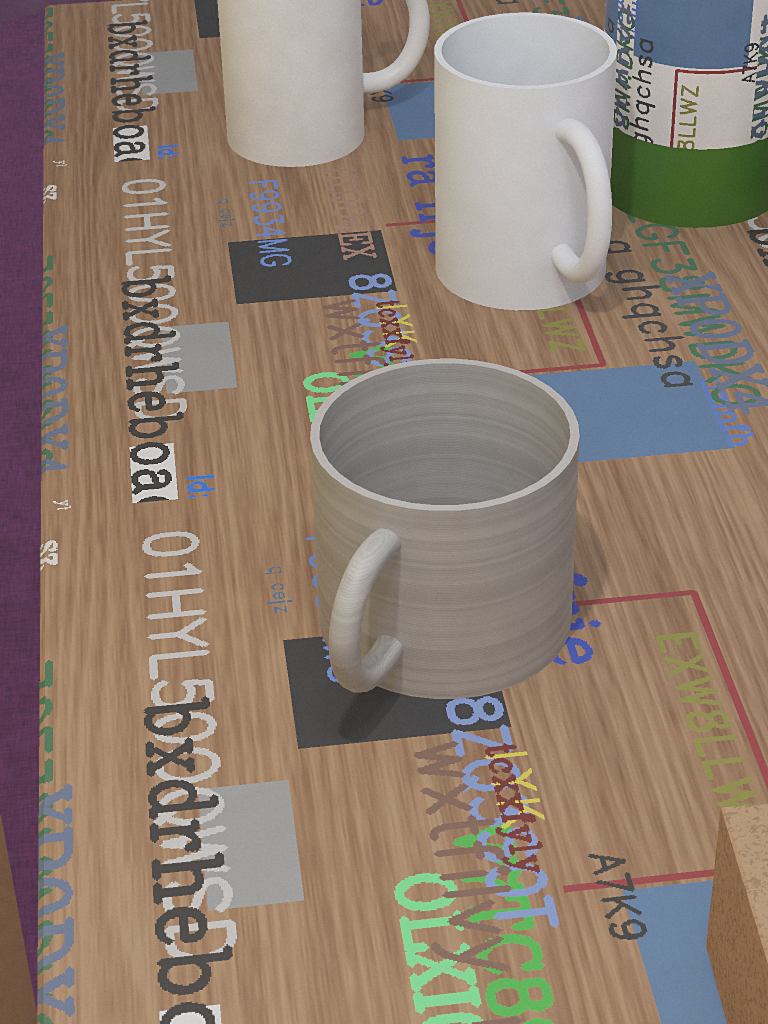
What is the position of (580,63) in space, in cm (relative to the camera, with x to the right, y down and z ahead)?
(8.5, -19.5, 90.0)

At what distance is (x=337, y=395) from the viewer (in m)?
0.71

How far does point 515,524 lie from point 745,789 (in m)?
0.11

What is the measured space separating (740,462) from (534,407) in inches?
5.02

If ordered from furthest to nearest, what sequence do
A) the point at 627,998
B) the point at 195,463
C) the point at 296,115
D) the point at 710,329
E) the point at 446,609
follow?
1. the point at 296,115
2. the point at 710,329
3. the point at 195,463
4. the point at 446,609
5. the point at 627,998

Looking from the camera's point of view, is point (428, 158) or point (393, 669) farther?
point (428, 158)

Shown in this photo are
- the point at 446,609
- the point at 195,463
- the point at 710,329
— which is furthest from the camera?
the point at 710,329

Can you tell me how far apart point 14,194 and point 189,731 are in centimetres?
237.3

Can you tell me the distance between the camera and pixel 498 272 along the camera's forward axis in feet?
2.93

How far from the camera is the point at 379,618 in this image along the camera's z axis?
68.7cm

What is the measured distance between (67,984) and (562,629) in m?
0.21

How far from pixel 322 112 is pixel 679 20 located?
0.19 metres

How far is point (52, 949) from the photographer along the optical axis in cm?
61.4

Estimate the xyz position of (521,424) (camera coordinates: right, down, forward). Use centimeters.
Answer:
(4.8, -3.1, 72.4)

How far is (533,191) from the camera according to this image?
86.7cm

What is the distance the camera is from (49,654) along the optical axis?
2.370 ft

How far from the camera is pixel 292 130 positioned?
1002 mm

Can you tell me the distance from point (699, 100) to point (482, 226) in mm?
121

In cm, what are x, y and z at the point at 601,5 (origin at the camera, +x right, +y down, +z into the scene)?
(12.2, -28.5, 116.4)

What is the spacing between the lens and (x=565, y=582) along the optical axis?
702mm

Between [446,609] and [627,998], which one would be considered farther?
[446,609]

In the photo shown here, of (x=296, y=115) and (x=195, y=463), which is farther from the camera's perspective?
(x=296, y=115)

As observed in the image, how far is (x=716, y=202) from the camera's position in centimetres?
95.0
